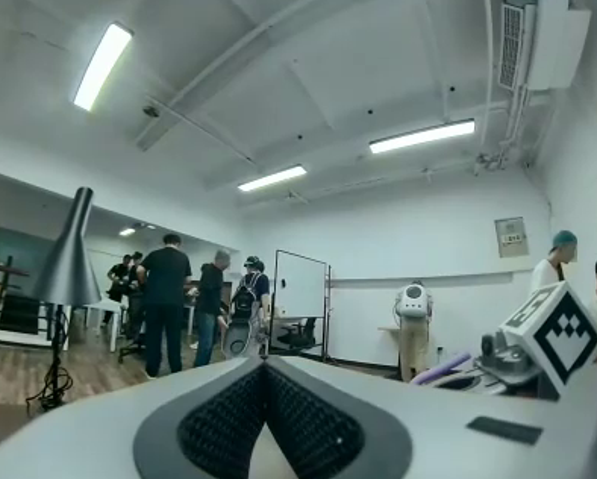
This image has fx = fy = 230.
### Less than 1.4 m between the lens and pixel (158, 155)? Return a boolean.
false

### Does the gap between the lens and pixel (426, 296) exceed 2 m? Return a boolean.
true

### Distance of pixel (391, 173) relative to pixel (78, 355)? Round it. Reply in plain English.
From pixel (78, 355) to pixel (391, 173) it is 5.1 m.

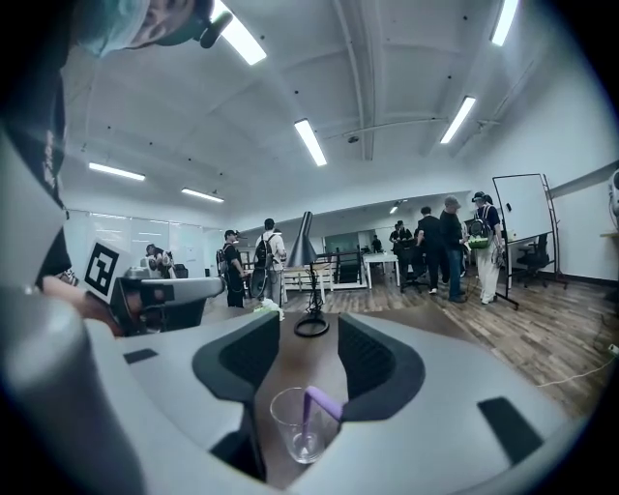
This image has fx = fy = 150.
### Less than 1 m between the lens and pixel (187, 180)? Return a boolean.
false

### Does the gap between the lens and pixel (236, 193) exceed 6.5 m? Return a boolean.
false

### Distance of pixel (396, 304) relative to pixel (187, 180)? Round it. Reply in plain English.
From pixel (187, 180) to pixel (396, 304) it is 6.0 m.

